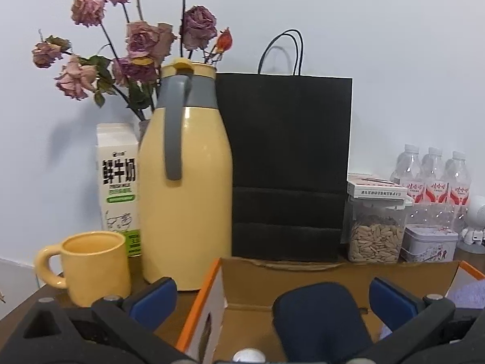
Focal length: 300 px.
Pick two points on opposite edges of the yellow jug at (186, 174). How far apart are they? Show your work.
Real size ≈ 12.8 cm
Endpoints: (138, 174), (232, 174)
Size in pixels = 232 - 138 = 94 px
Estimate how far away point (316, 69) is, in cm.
57.4
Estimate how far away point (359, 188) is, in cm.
46.6
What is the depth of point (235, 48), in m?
0.564
